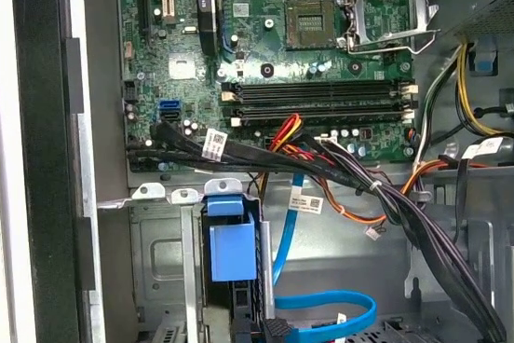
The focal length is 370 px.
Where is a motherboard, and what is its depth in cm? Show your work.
Location: (232, 49)
Opposite edges: (123, 64), (412, 64)
Size in pixels = 412 − 123 = 289 px
True size ≈ 24.1 cm
Distance = focal length × true size / size in pixels = 370 × 24.1 / 289 = 30.9 cm
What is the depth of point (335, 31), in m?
0.309
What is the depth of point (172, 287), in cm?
32.4
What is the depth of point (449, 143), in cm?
32.3
